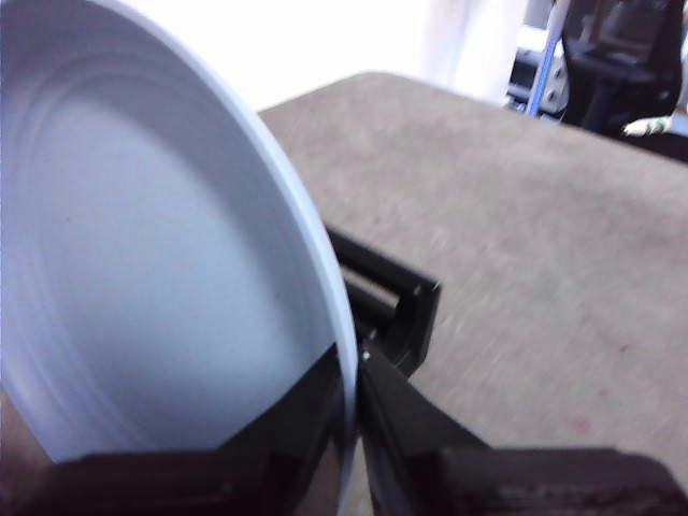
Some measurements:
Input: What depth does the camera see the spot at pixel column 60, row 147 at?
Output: Roughly 156 millimeters
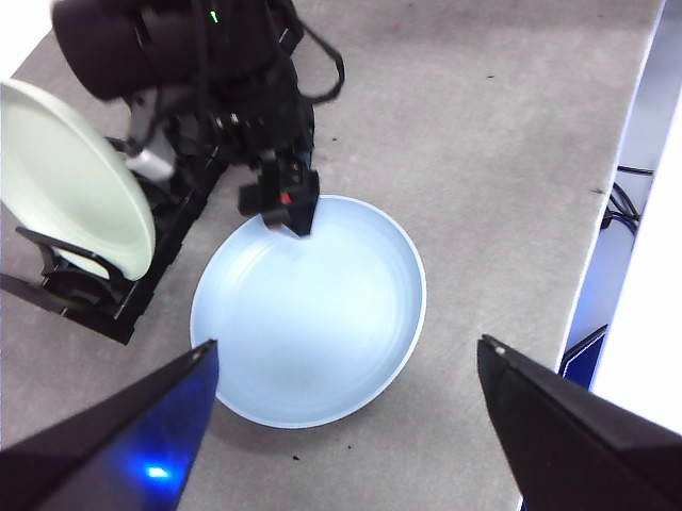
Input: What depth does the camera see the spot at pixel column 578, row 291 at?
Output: Roughly 369 millimeters
